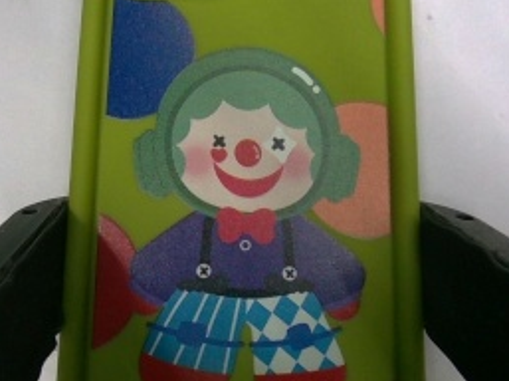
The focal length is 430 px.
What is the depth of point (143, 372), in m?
0.078
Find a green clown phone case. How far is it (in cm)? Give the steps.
Pixel: (244, 298)
Edges: (72, 190), (414, 190)
Size in pixels = 414 − 72 = 342 px
True size ≈ 6.5 cm
Depth = focal length × true size ÷ size in pixels = 430 × 6.5 ÷ 342 = 8.2 cm
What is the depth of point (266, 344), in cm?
7.8
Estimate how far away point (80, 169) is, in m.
0.083
